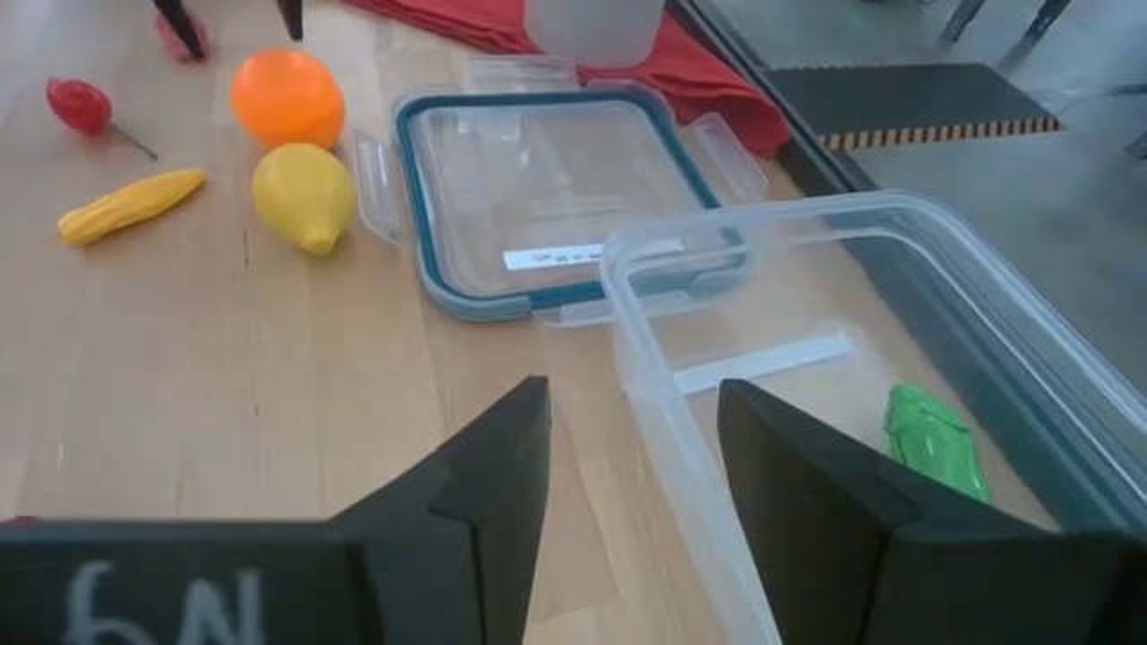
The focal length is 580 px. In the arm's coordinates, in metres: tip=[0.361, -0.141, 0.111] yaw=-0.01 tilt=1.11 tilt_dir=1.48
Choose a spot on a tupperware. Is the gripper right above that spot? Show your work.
Tupperware: at (977, 305)
Going straight down, the gripper lands at: (547, 608)
Offset right in the picture ≈ 0.172 m
Offset up in the picture ≈ 0.111 m
Picture right, in the arm's axes = (cos(yaw), sin(yaw)) = (cos(-0.01), sin(-0.01)) = (1.000, -0.010)
Picture up, in the arm's axes = (-sin(yaw), cos(yaw)) = (0.010, 1.000)
Move = offset right · picture right + offset up · picture up = 0.172 · (1.000, -0.010) + 0.111 · (0.010, 1.000) = (0.173, 0.109) m
Goal = tip + move = (0.361, -0.141) + (0.173, 0.109) = (0.534, -0.032) m
Distance to move = √(0.173² + 0.109²) = 0.204 m
Lined up (within 0.02 m)? 0.204 ≥ 0.02, so no
